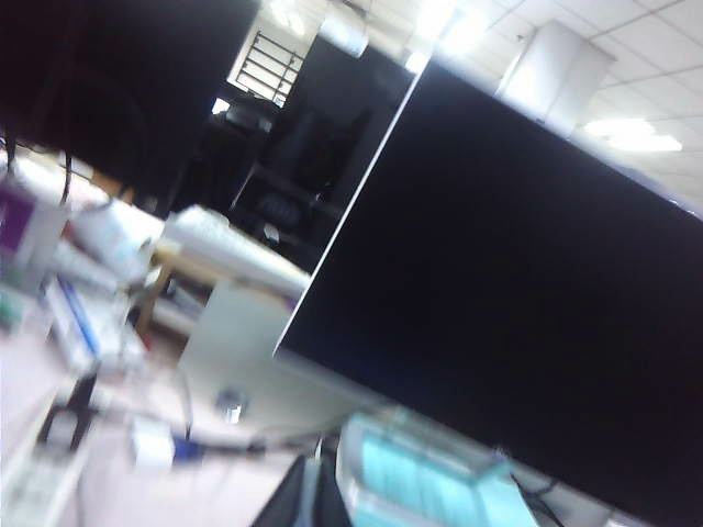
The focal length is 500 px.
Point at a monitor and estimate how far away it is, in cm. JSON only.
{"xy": [516, 295], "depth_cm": 48.7}
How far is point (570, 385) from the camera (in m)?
0.515
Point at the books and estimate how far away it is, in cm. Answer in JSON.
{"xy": [422, 483], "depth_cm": 55.9}
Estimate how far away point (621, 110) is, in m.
4.338
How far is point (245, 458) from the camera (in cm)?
61.6
